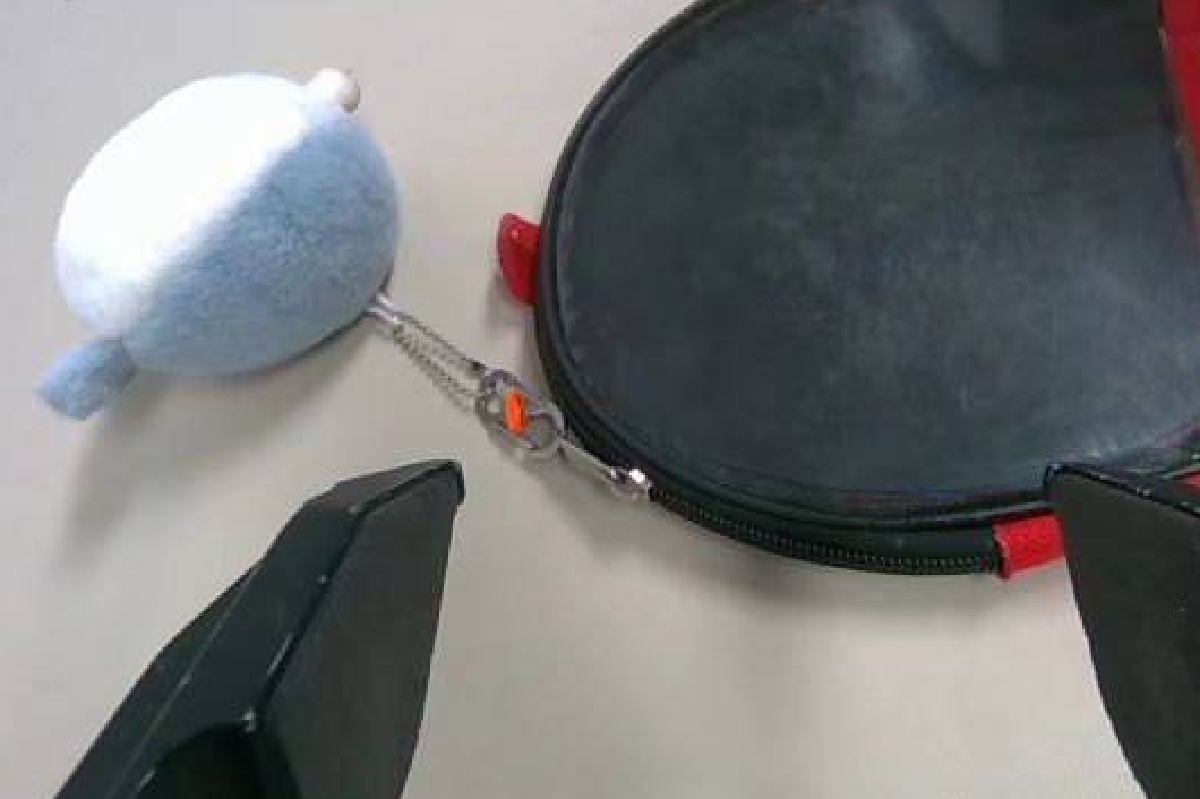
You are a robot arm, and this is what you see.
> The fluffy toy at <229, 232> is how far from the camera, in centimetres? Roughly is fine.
19 centimetres, roughly.
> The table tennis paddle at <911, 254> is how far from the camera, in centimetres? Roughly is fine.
19 centimetres, roughly.
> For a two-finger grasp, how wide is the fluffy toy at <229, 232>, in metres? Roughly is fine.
It measures about 0.08 metres.
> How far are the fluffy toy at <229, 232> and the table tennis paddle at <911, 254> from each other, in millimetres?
It comes to 147 millimetres.
